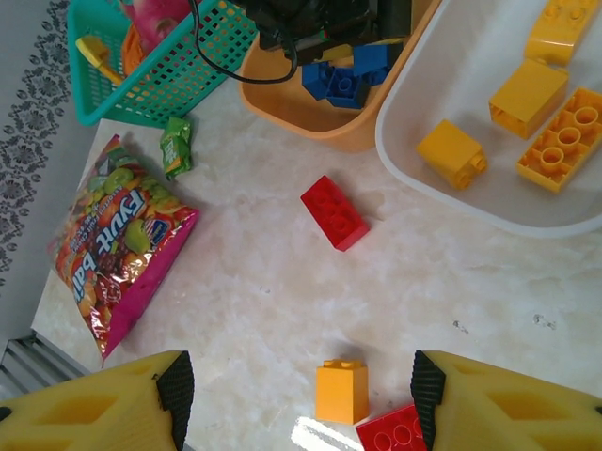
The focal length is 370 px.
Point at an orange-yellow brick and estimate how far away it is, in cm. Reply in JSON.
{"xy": [340, 391], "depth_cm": 27.8}
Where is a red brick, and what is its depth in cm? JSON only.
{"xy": [334, 212], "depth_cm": 33.0}
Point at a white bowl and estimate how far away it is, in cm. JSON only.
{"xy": [414, 104], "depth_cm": 29.1}
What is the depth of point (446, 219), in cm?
29.7
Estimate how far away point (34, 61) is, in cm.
58.4
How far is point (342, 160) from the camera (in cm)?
35.9
